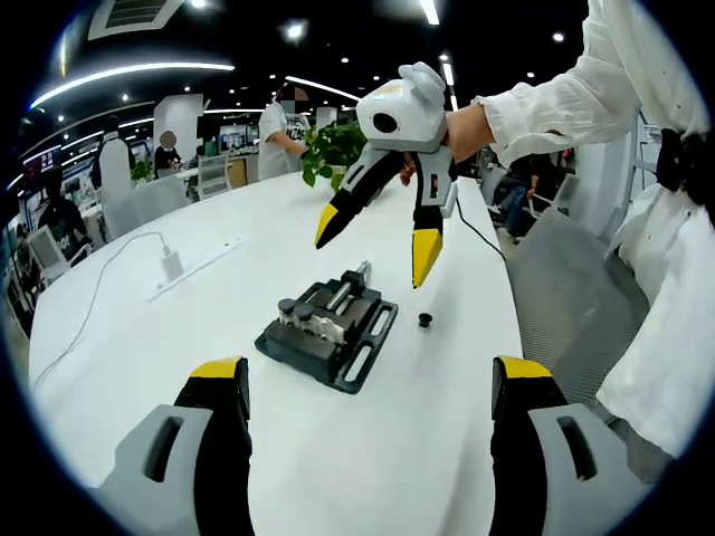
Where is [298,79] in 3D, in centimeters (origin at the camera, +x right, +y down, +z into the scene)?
(-158.2, -432.0, 422.0)

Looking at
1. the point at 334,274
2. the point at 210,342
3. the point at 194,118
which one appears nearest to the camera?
the point at 210,342

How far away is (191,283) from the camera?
1.173 ft

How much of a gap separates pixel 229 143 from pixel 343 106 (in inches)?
120.63

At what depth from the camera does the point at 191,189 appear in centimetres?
270.2

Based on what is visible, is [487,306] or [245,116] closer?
[487,306]

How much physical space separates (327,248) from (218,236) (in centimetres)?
32.3

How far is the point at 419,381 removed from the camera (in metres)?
0.228

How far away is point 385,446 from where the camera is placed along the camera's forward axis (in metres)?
0.161

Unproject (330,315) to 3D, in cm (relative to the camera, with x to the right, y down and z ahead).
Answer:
(-3.9, 6.0, 25.5)

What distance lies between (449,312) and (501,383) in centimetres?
26.3

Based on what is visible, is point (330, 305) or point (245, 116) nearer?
point (330, 305)

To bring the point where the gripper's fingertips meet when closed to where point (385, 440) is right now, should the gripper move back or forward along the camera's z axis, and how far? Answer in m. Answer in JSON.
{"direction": "forward", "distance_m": 0.051}

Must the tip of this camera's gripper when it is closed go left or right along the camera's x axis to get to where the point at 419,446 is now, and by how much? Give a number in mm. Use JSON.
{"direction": "right", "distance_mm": 45}

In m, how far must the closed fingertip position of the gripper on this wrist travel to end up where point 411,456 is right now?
0.122

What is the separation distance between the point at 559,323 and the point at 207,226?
0.885m

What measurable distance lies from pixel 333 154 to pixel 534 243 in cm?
64.4

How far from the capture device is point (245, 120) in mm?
4602

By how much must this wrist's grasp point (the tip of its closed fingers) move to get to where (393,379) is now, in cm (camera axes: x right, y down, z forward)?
(2.7, 6.8, 11.5)

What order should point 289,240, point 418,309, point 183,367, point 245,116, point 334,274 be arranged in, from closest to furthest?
1. point 183,367
2. point 418,309
3. point 334,274
4. point 289,240
5. point 245,116

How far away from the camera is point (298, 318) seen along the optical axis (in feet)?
0.747

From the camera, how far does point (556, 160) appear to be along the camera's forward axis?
8.640 ft

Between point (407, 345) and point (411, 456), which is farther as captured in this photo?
point (407, 345)

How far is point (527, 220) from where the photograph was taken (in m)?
2.097

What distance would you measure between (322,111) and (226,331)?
6.523 meters

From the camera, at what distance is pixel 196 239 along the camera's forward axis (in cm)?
53.0

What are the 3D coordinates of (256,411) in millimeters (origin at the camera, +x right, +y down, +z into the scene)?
(-107, 147, 179)
